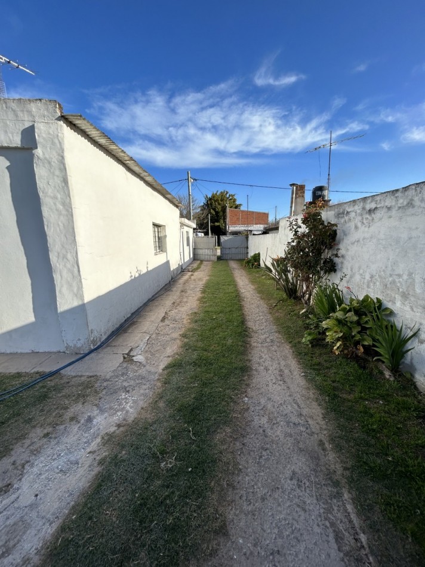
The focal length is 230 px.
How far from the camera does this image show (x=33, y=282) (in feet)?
11.8

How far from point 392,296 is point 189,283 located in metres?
7.30

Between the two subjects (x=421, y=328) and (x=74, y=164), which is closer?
(x=421, y=328)

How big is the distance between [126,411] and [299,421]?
186 cm

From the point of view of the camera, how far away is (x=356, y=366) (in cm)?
310

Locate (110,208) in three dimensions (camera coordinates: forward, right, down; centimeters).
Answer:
(455, -202, -149)

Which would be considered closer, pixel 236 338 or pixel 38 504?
pixel 38 504

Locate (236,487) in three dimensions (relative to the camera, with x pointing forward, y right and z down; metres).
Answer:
(1.73, 0.18, 1.54)

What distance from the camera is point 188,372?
3.20 metres

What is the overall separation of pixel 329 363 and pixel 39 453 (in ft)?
11.4

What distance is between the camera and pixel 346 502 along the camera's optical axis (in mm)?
1611

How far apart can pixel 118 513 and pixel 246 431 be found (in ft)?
3.90

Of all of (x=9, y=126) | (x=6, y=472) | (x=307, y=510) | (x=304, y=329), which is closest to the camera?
(x=307, y=510)

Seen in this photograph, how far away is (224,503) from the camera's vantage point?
162cm

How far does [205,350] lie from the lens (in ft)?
12.3

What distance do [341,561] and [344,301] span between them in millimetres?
3474

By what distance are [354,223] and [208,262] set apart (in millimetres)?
14050

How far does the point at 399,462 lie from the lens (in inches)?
72.5

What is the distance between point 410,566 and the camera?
129 centimetres

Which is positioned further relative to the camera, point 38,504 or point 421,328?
point 421,328

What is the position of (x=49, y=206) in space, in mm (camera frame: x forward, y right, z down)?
(3338, -2381, -1127)

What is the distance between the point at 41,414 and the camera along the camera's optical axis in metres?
2.51

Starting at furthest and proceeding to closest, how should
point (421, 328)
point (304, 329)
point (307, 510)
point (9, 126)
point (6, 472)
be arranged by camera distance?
point (304, 329) > point (9, 126) > point (421, 328) > point (6, 472) > point (307, 510)
